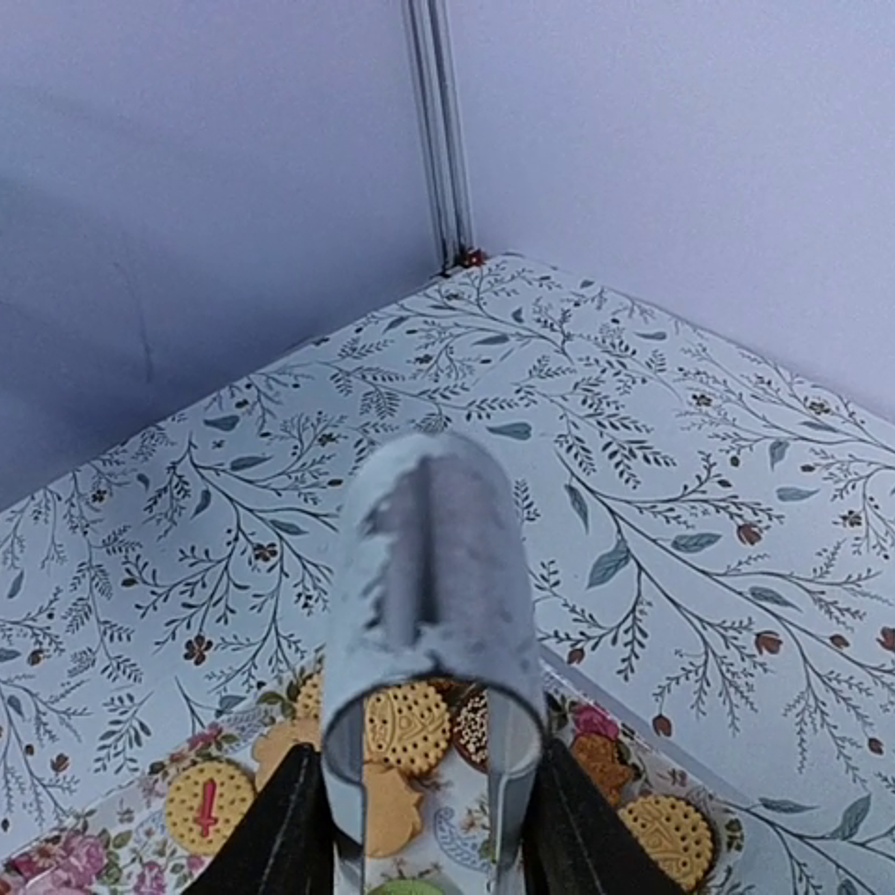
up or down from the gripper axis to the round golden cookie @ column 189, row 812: Down.
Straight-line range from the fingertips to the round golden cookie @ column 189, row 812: 22 cm.
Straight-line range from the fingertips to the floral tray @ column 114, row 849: 25 cm.
